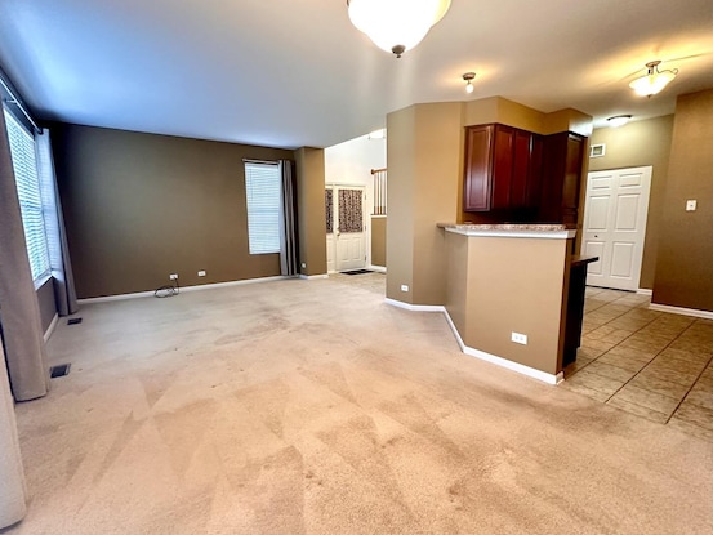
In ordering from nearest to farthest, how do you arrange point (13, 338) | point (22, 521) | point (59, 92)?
point (22, 521)
point (13, 338)
point (59, 92)

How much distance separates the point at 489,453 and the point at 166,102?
15.2 ft

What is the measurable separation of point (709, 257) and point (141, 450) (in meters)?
6.14

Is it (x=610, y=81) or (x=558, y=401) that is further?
(x=610, y=81)

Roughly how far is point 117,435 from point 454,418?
6.76ft

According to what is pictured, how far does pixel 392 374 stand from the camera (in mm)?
2730

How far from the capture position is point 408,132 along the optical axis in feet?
14.5

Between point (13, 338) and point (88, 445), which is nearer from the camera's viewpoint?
point (88, 445)

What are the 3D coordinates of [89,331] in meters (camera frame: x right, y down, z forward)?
(-3.07, 0.74, 3.70)

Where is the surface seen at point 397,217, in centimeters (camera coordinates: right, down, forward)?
(56, -70, 468)

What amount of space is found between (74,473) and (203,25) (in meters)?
2.91

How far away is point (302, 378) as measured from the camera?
8.72 feet

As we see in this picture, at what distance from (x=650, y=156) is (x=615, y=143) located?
1.82 feet

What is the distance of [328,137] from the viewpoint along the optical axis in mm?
5840

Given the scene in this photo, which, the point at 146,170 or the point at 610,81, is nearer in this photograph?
the point at 610,81

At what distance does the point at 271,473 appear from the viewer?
1672 mm

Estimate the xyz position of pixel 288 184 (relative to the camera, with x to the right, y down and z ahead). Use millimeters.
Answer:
(-1383, -1651, 6644)

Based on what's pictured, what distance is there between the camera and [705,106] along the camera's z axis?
420cm

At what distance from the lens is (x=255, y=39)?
259 centimetres

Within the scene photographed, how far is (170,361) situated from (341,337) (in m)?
1.63

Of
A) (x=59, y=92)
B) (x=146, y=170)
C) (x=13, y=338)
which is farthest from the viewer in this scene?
(x=146, y=170)

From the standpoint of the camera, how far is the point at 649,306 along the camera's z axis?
4839mm

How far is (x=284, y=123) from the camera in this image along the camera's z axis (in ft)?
16.0
